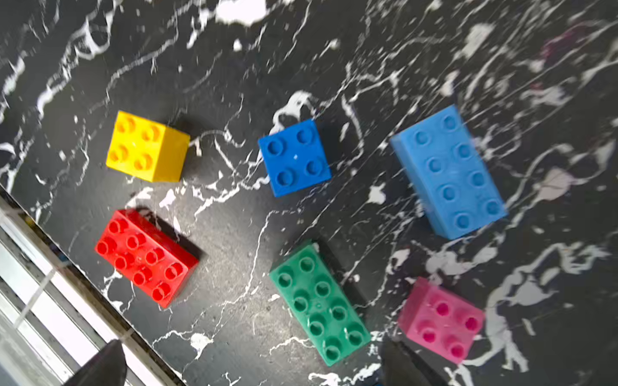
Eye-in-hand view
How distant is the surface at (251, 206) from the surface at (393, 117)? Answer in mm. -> 107 millimeters.
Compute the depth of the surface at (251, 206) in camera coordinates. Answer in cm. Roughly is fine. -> 19 centimeters.
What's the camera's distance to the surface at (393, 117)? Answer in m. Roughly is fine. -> 0.19 meters.
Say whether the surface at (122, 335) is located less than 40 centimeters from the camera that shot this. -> Yep.
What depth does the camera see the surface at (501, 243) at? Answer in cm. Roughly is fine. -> 20 centimeters.
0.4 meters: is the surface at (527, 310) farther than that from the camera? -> Nope.
